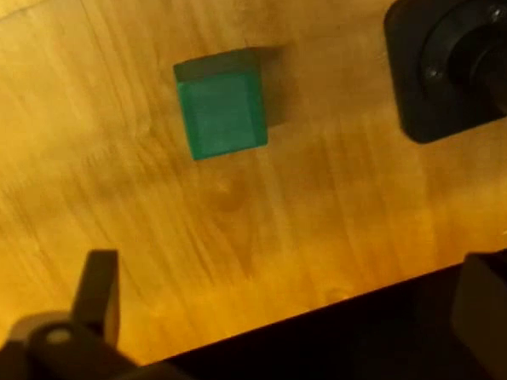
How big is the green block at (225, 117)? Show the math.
Real size ~ 4.8 cm
Edge pixels: (213, 55), (233, 152)
Apparent size = sqrt((233 - 213)**2 + (152 - 55)**2) = 99 px
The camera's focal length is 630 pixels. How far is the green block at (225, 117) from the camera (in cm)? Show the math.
Depth = focal length * real size / apparent size = 630 * 4.8 / 99 = 30.5 cm
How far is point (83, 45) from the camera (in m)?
0.317
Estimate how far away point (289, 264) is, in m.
0.391
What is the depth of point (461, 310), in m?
0.160
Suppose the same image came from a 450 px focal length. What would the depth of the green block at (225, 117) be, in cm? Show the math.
Depth = focal length * real size / apparent size = 450 * 4.8 / 99 = 21.8 cm
